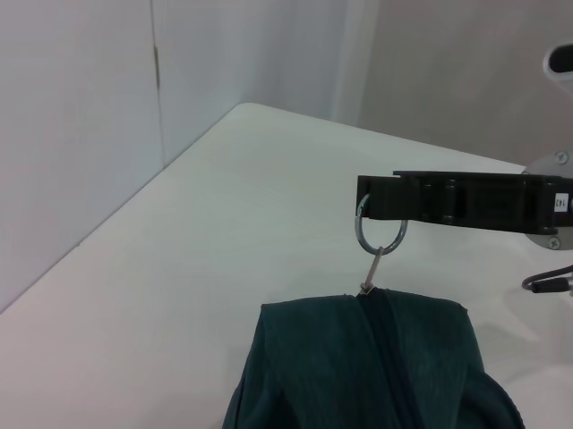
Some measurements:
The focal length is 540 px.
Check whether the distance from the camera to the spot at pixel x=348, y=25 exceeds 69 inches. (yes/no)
no
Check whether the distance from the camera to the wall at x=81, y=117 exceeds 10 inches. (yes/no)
yes
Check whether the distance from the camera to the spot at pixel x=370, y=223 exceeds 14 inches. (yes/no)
yes
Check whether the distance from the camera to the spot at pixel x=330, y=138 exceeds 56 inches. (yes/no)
no
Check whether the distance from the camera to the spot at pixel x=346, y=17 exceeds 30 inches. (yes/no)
yes
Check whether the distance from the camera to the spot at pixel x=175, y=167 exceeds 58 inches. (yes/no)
no
